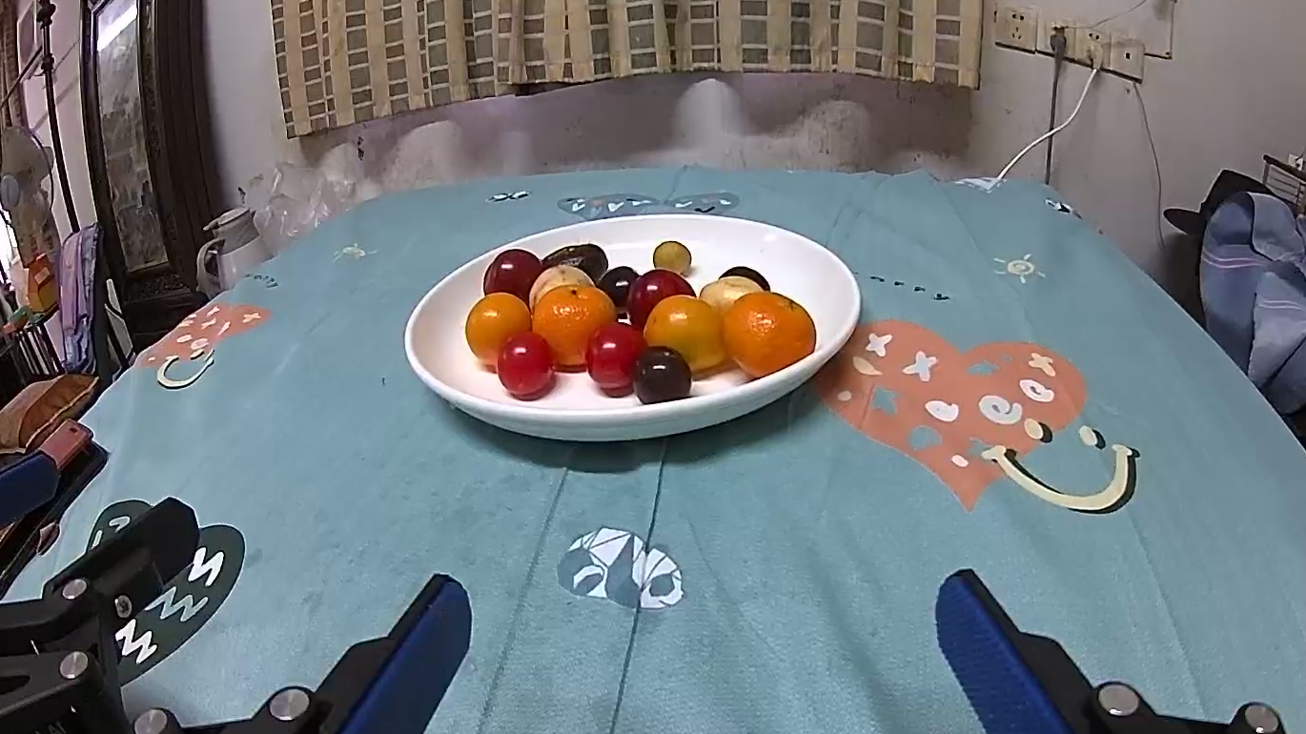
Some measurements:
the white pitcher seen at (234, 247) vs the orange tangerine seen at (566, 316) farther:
white pitcher
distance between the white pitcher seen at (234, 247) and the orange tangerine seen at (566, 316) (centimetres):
95.7
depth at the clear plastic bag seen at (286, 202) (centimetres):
90.1
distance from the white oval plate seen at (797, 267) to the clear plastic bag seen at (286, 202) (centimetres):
110.7
